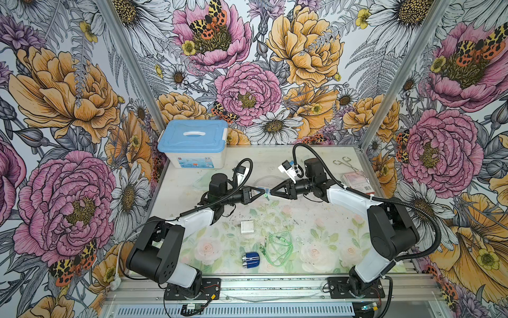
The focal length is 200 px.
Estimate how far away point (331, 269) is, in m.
0.80
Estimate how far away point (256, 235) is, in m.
0.89
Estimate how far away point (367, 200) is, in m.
0.54
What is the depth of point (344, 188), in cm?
61.7
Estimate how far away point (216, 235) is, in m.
0.89
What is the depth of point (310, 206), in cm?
98.1
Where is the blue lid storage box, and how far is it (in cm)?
(187, 151), 99.1 cm
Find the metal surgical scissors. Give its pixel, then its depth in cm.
(345, 159), 117.5 cm
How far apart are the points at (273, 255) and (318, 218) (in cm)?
27.6
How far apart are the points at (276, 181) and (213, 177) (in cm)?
44.2
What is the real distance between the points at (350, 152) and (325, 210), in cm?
46.3
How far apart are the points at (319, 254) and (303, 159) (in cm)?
53.0
